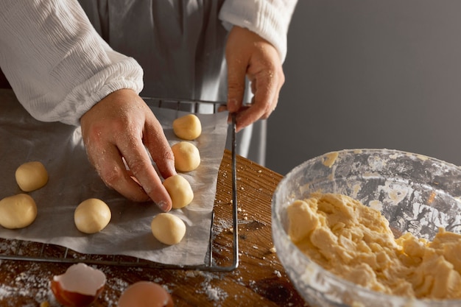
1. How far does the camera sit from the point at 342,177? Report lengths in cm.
Approximately 81.6 cm.
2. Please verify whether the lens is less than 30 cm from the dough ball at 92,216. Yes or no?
No.
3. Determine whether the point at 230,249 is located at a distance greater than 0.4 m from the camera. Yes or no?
Yes.
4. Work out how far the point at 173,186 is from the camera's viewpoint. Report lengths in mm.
Approximately 864 mm.
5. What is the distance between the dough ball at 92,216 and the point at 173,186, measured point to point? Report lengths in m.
Approximately 0.095 m.
